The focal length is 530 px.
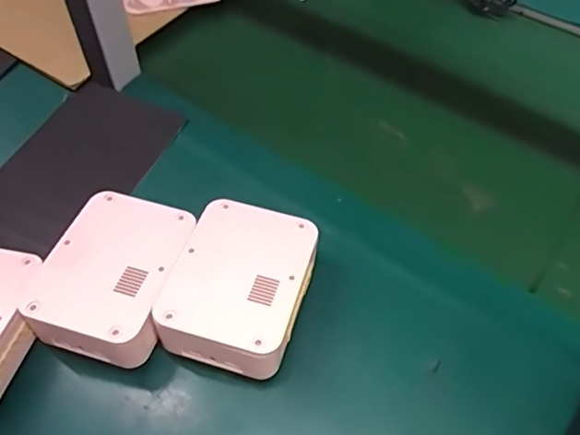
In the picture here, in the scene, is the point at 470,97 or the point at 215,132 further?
the point at 470,97

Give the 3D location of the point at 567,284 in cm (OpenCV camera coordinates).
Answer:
(24.6, 5.9, 47.3)

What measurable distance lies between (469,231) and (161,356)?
29.8 centimetres

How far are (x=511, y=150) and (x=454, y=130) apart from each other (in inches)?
2.53

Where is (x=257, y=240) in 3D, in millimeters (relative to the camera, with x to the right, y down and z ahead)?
(-26, 18, 429)

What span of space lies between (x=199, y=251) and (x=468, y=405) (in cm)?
23.8

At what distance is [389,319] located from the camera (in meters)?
0.442

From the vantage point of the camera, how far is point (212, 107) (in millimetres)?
580

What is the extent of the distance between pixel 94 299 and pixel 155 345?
5.8 cm

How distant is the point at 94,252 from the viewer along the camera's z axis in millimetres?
425

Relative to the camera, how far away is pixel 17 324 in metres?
0.398

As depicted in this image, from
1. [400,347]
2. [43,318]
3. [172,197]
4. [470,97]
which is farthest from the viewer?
[470,97]

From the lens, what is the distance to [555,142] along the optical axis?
584mm

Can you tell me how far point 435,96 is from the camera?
0.630m

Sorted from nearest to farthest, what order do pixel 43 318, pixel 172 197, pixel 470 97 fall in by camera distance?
1. pixel 43 318
2. pixel 172 197
3. pixel 470 97

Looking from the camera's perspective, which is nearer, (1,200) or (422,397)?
(422,397)

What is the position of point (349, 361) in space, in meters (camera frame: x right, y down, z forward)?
(0.048, 0.115, 0.425)

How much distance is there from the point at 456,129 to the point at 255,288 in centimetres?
32.7

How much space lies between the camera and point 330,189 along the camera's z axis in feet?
1.736

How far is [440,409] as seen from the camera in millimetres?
403

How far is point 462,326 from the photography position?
1.447 ft

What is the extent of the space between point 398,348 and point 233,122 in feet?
0.967

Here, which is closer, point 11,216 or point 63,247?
point 63,247
